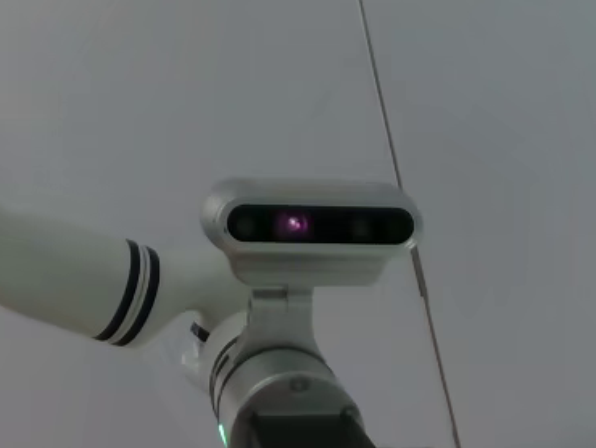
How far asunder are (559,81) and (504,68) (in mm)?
44

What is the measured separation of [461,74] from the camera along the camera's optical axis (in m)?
0.788

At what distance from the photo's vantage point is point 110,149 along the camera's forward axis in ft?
2.578

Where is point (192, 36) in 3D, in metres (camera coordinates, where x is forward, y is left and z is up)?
(0.784, 0.085, 0.150)

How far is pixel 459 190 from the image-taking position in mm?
791

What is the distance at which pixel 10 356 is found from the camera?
2.575 ft

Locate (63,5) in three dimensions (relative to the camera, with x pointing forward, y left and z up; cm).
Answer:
(78.1, 18.7, 17.4)

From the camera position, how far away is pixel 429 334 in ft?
2.598

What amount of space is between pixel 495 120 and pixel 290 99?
0.536 ft

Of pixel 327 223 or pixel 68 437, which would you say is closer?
pixel 327 223

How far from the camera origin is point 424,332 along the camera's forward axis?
79.2 cm

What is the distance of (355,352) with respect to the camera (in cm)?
79.0

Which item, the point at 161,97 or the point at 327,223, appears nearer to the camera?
the point at 327,223

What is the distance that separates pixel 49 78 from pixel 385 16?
0.273 m

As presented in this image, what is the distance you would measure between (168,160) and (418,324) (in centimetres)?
24.2

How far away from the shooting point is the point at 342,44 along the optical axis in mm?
787

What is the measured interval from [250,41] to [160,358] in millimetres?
266

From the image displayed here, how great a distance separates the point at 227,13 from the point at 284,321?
397 mm

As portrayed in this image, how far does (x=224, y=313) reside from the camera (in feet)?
1.747

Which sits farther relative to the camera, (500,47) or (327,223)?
(500,47)

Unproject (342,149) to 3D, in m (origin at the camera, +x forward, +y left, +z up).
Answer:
(0.789, -0.035, 0.060)
